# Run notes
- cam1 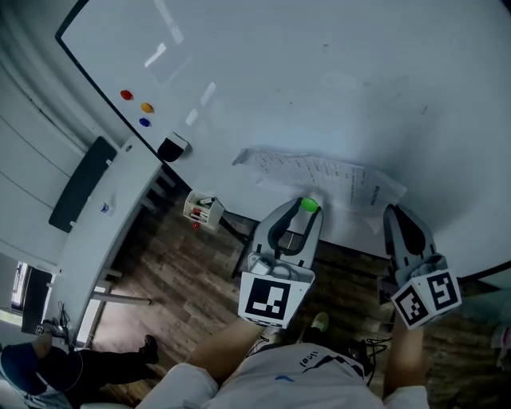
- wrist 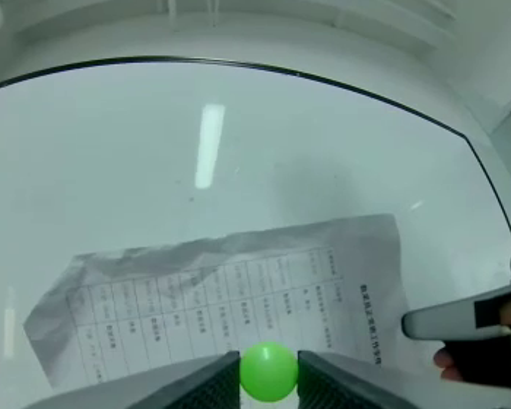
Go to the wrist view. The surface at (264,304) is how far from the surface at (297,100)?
~31.0 centimetres
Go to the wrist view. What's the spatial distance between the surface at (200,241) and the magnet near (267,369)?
~12.6 centimetres
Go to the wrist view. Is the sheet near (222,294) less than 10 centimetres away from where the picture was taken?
no
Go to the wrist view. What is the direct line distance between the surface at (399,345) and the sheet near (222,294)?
~19.5 centimetres
